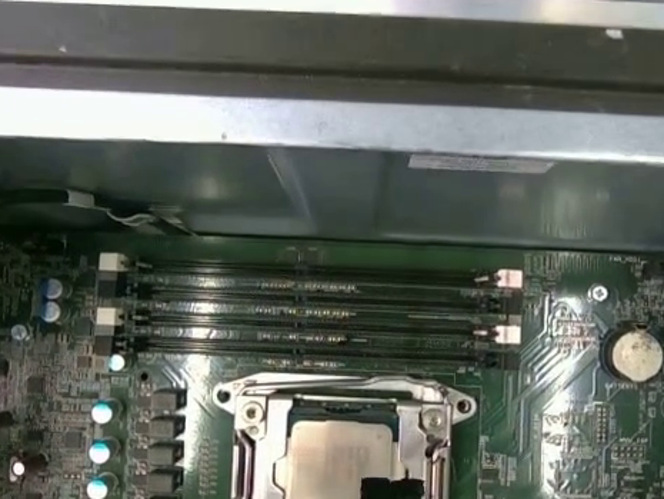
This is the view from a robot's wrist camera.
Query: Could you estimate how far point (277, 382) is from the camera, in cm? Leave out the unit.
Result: 21.8
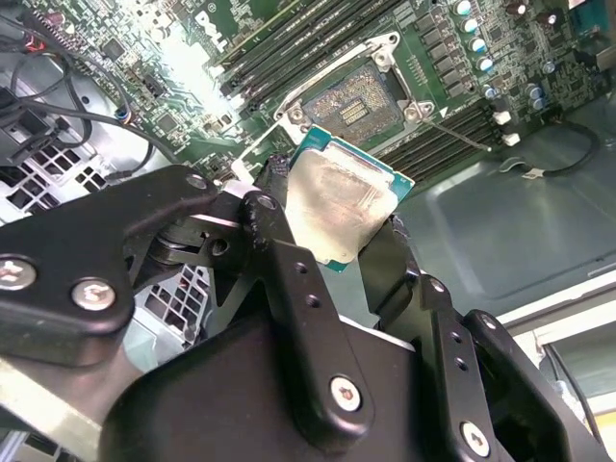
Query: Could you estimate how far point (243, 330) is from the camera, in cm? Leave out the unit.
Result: 7.3
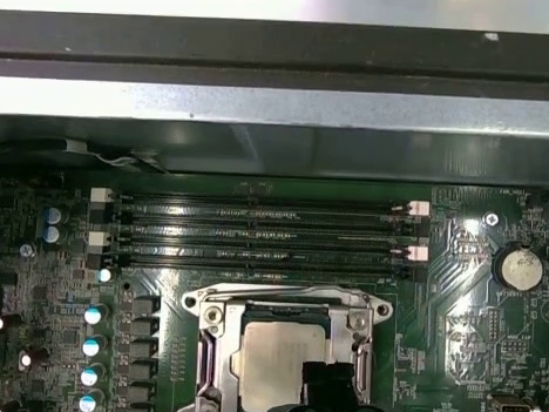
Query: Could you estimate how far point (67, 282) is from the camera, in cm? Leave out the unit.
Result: 23.3
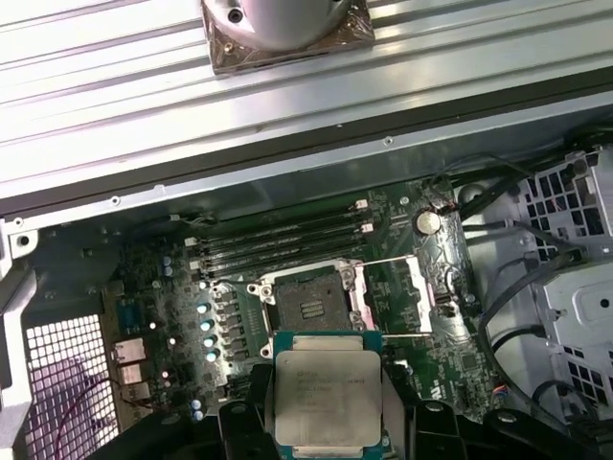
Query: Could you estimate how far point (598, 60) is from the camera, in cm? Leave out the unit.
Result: 35.7
